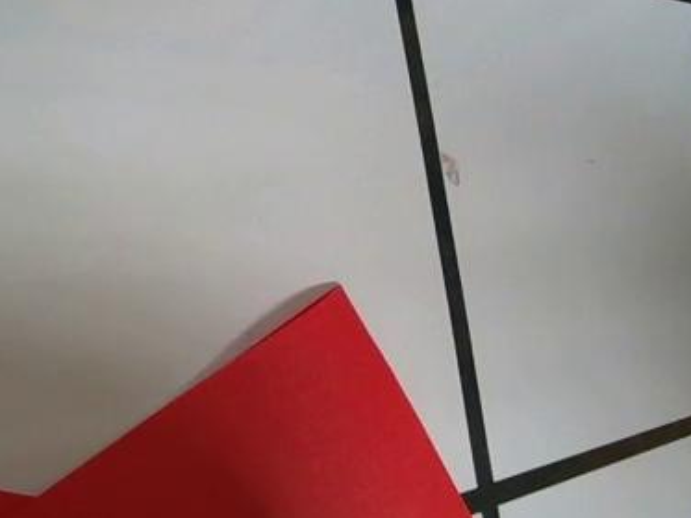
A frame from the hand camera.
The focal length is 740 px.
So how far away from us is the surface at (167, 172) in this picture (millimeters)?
98
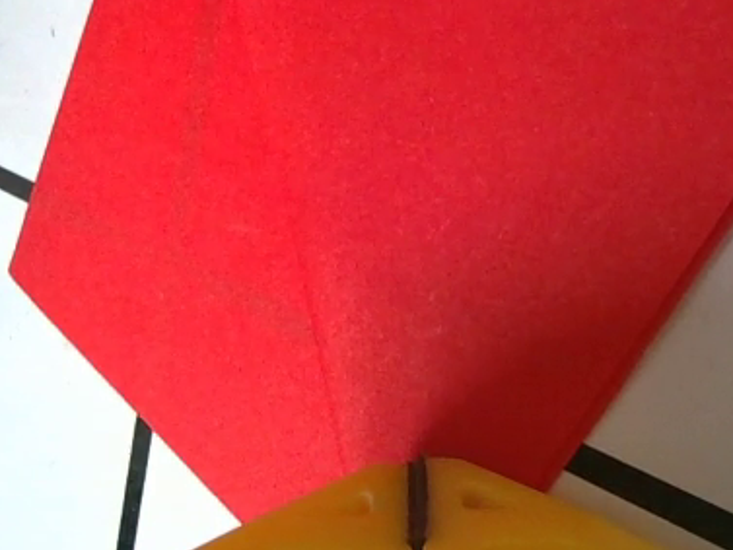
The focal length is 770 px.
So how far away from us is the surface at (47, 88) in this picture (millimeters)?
127
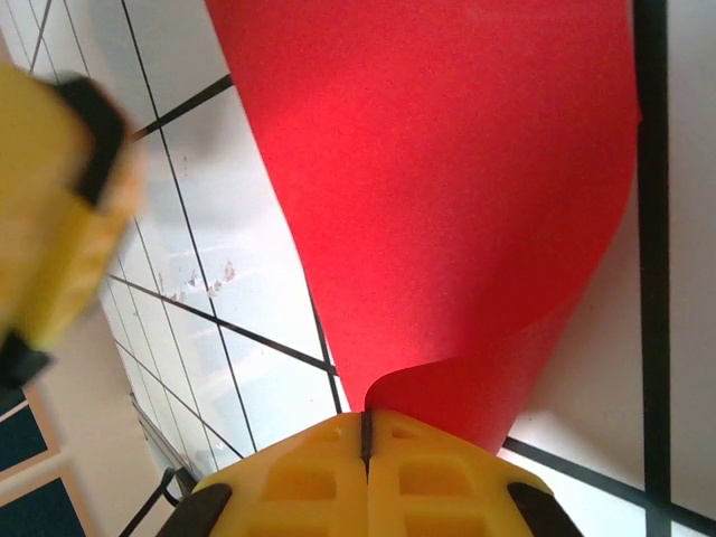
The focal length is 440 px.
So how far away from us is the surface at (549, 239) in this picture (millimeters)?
76
